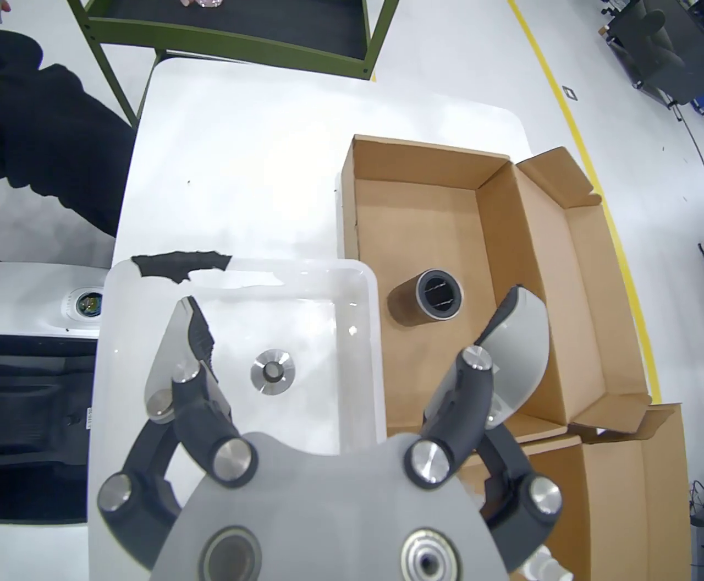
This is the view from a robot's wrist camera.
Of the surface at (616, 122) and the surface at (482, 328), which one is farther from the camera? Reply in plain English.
My answer is the surface at (616, 122).

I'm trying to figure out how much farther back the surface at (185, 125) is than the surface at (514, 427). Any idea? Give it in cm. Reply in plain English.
My estimate is 6.2 cm.

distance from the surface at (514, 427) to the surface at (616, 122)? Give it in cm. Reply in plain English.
Roughly 269.8 cm.

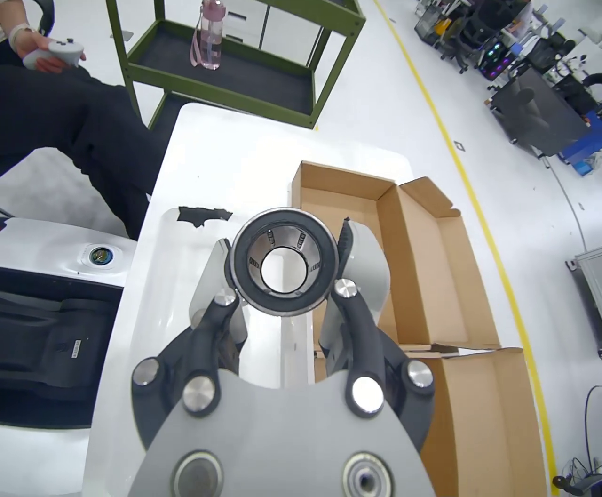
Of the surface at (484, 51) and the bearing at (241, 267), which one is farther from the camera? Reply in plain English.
My answer is the surface at (484, 51).

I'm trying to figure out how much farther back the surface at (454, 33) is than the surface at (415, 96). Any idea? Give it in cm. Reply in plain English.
My estimate is 70.6 cm.

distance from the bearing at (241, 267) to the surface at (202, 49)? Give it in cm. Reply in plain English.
Roughly 102.6 cm.

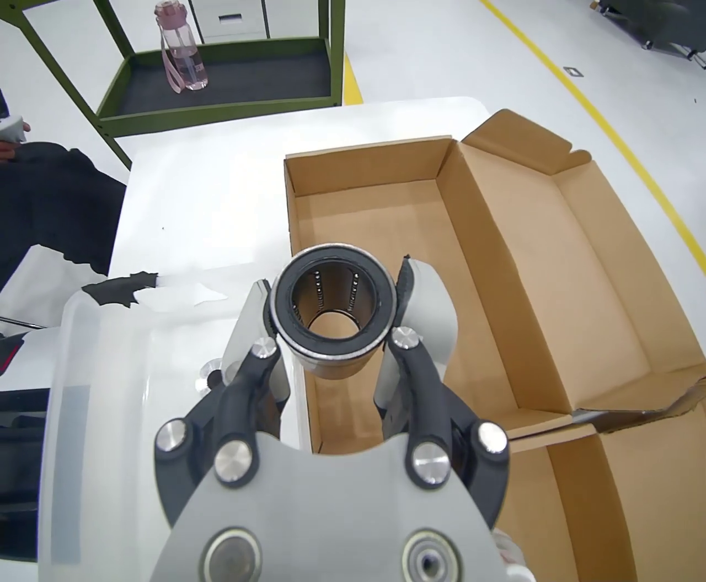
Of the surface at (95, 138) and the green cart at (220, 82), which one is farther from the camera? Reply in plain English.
My answer is the surface at (95, 138).

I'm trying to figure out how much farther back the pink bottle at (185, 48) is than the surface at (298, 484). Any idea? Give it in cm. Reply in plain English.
My estimate is 62.1 cm.

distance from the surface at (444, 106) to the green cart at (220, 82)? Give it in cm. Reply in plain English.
Roughly 70.5 cm.

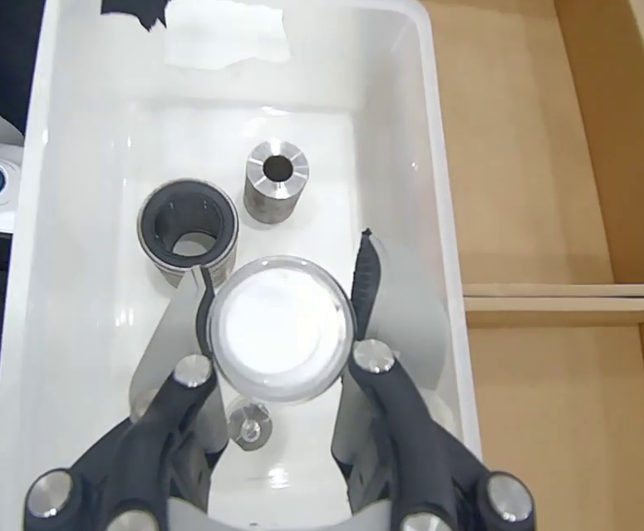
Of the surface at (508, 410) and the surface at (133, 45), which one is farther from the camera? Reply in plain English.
My answer is the surface at (508, 410).

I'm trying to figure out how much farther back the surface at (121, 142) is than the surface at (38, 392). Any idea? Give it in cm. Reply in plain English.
My estimate is 10.7 cm.

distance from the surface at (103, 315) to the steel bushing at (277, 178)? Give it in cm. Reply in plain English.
Roughly 13.8 cm.

